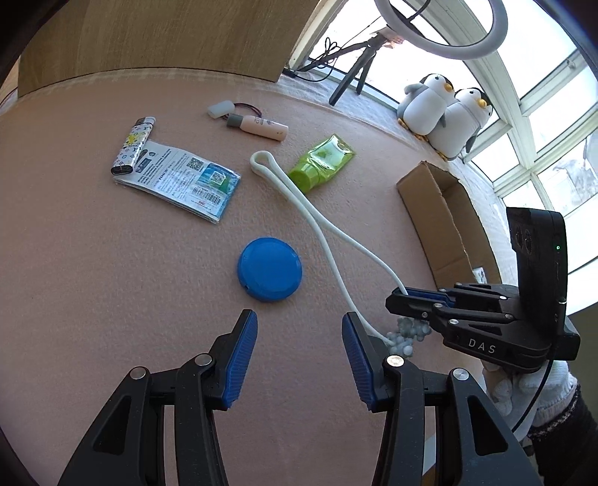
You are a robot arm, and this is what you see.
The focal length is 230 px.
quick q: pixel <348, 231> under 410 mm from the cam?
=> Yes.
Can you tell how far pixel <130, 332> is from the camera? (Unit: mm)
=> 117 mm.
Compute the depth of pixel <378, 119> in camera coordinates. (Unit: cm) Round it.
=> 45 cm.
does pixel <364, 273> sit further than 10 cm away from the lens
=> Yes.
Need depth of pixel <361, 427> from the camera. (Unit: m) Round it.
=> 0.16 m.
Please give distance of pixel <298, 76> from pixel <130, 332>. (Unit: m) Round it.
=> 0.50 m.
